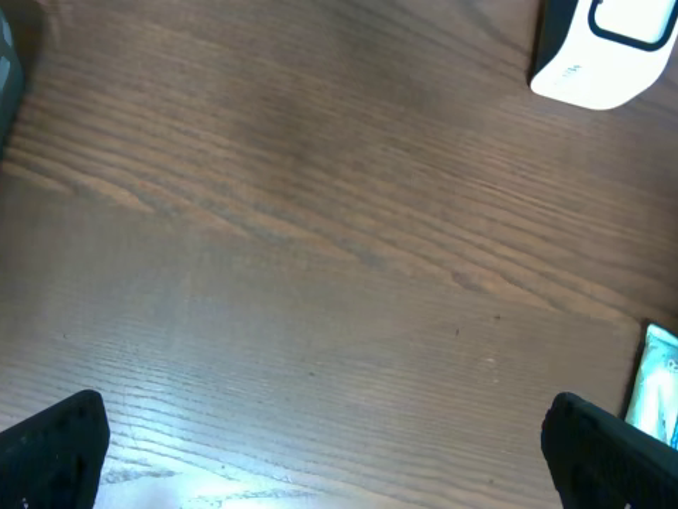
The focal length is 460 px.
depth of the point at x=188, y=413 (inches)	13.3
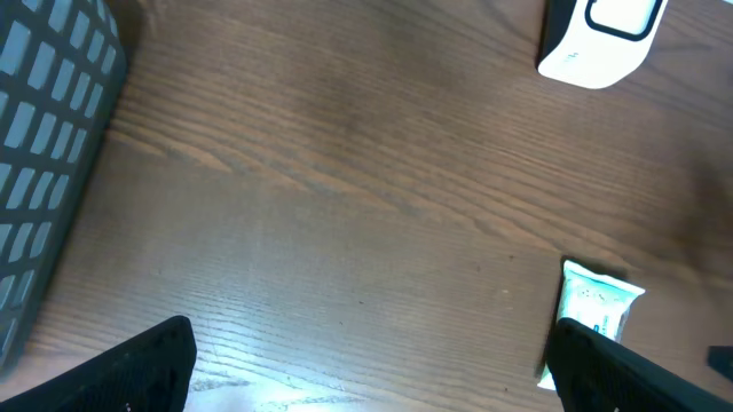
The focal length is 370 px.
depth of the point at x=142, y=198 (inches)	13.0
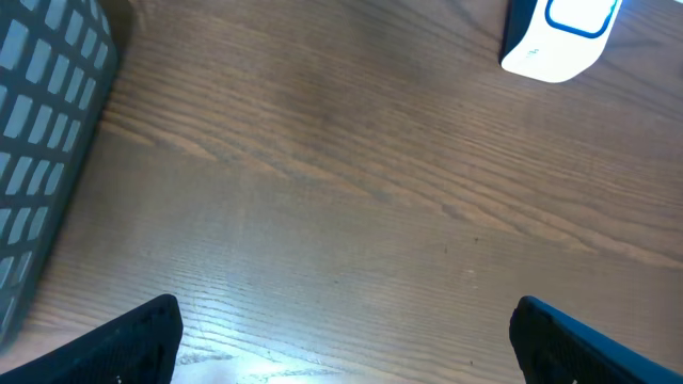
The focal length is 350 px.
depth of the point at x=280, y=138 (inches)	14.0
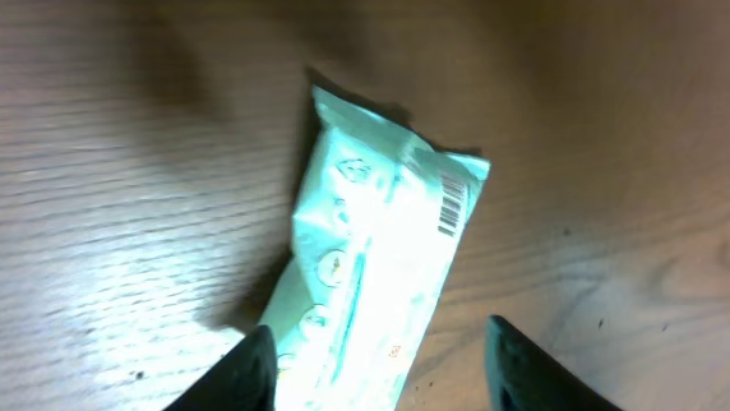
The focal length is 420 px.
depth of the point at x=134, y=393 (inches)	6.2
